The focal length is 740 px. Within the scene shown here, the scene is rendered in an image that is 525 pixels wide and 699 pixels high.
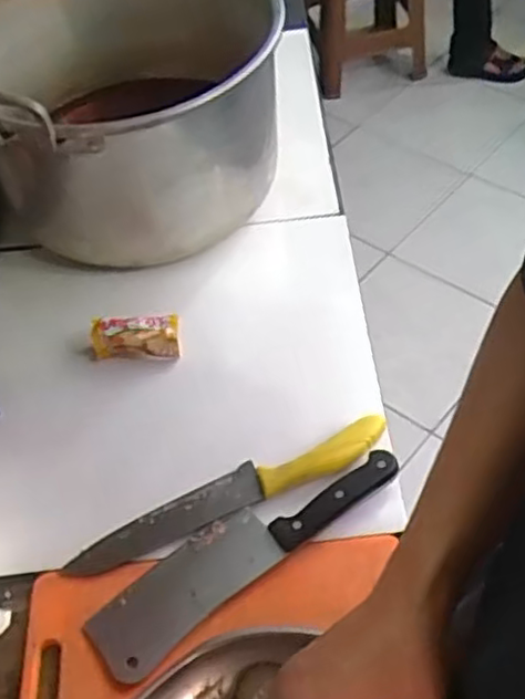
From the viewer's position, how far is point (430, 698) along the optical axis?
0.36 metres

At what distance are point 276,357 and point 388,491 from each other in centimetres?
19.9

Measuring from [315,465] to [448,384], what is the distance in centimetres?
115.7

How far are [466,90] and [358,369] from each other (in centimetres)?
225.0

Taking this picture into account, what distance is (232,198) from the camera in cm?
82.0

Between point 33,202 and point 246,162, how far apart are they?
9.31 inches

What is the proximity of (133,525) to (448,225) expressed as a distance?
182.6 centimetres

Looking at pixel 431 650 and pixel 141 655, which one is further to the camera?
pixel 141 655

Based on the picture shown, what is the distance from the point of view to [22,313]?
785 mm

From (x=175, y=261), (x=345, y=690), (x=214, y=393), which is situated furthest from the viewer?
(x=175, y=261)

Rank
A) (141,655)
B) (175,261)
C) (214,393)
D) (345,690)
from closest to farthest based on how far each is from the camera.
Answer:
(345,690) → (141,655) → (214,393) → (175,261)

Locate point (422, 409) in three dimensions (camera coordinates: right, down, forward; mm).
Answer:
(374, 142, 1700)

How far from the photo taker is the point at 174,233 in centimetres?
80.1

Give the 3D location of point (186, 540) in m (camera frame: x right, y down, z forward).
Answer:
(-0.064, 0.162, 0.616)

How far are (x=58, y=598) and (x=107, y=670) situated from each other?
79 mm

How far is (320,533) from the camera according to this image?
608 mm

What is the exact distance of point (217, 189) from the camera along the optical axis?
795mm

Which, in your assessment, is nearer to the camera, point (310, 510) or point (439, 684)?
point (439, 684)

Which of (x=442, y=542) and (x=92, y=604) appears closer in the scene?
(x=442, y=542)

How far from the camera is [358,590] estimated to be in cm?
58.7

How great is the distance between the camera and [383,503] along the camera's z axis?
2.044 ft

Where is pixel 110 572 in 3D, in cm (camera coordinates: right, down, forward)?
(-12.8, 18.7, 60.9)

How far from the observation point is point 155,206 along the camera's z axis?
0.76 m
